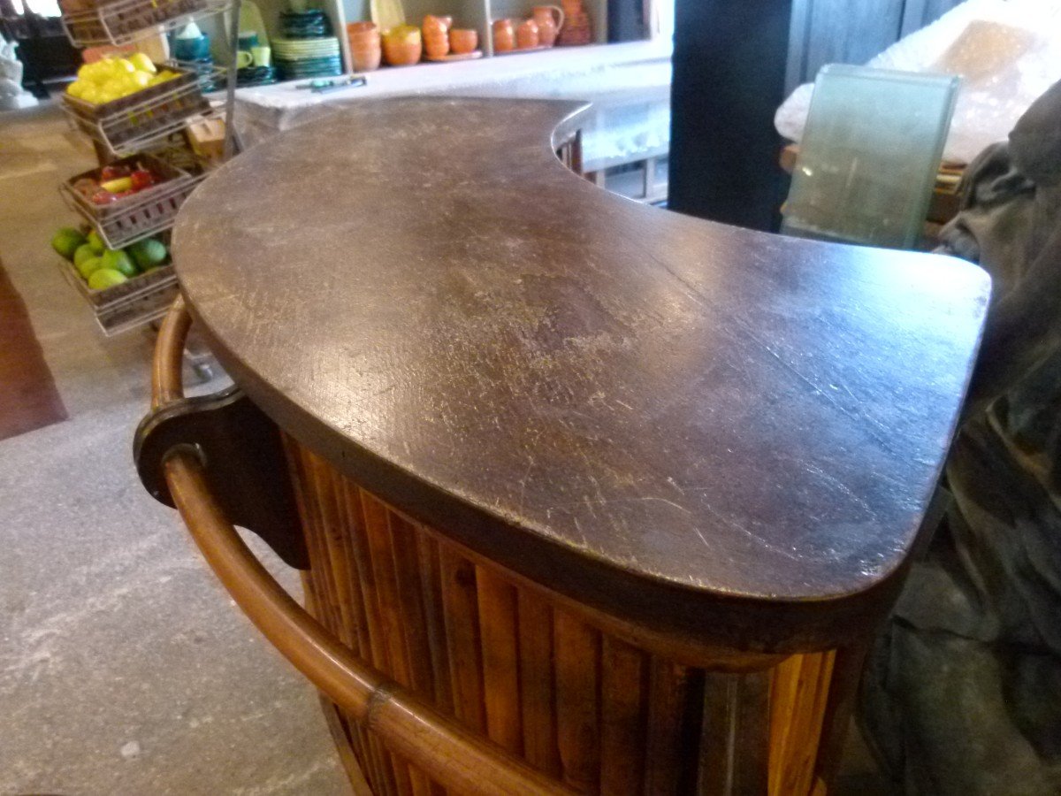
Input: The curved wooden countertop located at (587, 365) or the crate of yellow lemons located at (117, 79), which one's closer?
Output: Pretty sure it's the curved wooden countertop.
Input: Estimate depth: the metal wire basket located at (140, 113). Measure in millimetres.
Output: 2779 millimetres, roughly.
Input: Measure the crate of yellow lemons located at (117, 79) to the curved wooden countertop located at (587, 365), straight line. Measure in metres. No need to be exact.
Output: About 1.93 metres.
